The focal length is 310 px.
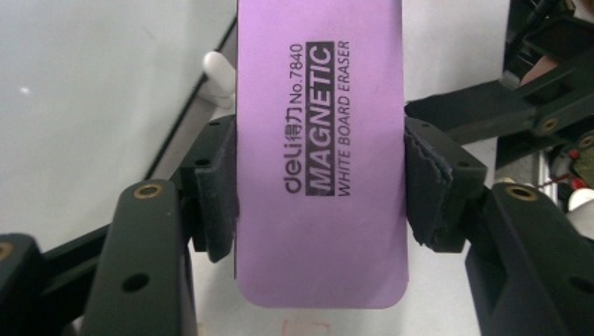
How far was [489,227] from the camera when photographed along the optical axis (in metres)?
0.072

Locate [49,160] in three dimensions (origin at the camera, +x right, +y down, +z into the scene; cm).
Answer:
(-7.6, -0.2, 9.2)

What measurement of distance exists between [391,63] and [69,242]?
0.350 ft

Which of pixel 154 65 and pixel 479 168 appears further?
pixel 154 65

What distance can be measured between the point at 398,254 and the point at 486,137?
0.222 ft

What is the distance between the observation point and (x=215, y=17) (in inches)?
5.70

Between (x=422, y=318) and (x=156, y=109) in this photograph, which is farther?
(x=422, y=318)

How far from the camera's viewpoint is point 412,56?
226 mm

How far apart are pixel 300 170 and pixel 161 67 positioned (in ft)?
0.239

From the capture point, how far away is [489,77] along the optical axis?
0.236m

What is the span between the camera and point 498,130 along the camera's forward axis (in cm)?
12.3

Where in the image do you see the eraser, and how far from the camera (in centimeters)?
[322,153], 10.1 centimeters

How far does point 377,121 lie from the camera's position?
10.2 centimetres

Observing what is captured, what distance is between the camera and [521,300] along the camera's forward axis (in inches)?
2.19

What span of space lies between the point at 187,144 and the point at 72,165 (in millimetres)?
65

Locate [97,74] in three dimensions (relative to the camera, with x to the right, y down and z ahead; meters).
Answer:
(-0.067, -0.031, 0.101)

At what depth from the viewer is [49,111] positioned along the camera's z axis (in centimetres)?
9.1

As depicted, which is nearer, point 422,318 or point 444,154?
point 444,154
